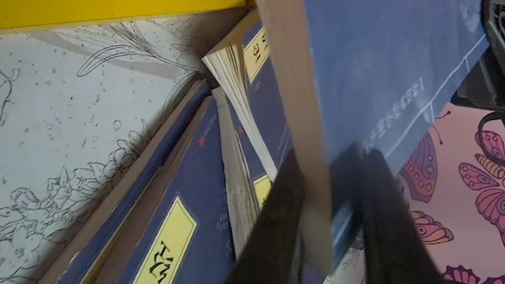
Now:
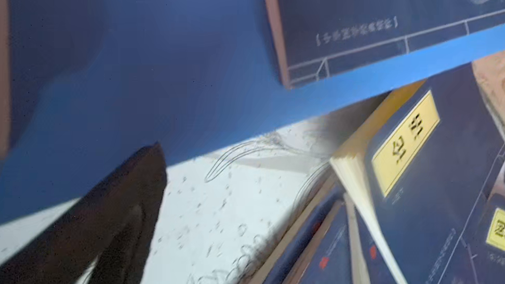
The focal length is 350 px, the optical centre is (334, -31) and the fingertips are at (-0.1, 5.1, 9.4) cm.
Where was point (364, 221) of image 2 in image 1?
[233, 106]
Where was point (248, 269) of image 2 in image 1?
[124, 161]
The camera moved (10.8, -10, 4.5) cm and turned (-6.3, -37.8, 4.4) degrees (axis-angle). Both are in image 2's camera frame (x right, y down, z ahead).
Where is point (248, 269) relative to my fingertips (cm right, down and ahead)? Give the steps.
In image 1: (124, 161)
Lens distortion: small
Corrected for the turn = (124, 161) rotated by (6.3, 37.8, -4.4) degrees = (390, 98)
Disparity in y = 98 − 269 = -171 px
Pixels from centre = 98 − (-31) = 129 px
Depth = (focal length × move down − pixels from centre × move ahead) ÷ disparity = (350 × (-10) − 129 × 4.5) ÷ (-171) = (-3500 − 580.5) ÷ (-171) = -4080.5 ÷ (-171) = 23.9 cm
Right of the camera ≈ -5.8 cm
Down from the camera ≈ 19.2 cm
Offset = (right, down, depth) − fingertips = (-5.8, 19.2, 23.9) − (-0.1, 5.1, 9.4) = (-5.7, 14.1, 14.5) cm
Between the fingers? no
